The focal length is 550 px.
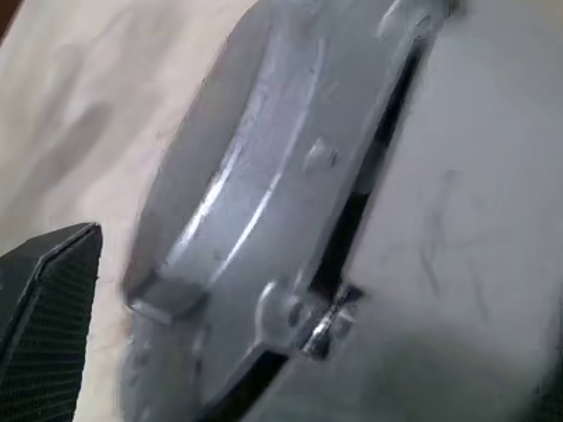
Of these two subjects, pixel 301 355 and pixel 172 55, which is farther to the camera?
pixel 172 55

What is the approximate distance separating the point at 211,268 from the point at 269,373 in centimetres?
1.7

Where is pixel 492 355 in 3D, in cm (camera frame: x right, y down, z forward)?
(2.4, 1.7, 6.6)

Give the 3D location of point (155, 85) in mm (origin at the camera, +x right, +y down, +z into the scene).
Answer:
(-54, -54, 231)

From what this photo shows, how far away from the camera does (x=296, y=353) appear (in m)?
0.067

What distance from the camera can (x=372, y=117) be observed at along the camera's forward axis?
0.236 ft

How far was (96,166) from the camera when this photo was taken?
245mm

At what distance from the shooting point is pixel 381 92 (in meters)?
0.073

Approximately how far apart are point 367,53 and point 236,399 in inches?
1.93

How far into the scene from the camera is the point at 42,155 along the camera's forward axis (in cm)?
30.6

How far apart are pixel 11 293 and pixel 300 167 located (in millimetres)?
41

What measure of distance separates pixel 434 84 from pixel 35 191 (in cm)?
27.3

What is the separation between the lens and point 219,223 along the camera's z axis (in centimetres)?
7.5

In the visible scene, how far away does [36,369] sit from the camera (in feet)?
0.225

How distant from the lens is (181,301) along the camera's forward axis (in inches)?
3.14

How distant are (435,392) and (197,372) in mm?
31

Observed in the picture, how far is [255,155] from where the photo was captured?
0.074 metres

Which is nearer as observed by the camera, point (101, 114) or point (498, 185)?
point (498, 185)

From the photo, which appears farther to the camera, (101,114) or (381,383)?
(101,114)

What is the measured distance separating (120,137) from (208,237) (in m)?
0.177

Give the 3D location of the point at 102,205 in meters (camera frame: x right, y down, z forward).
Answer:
(-0.077, -0.002, 0.228)
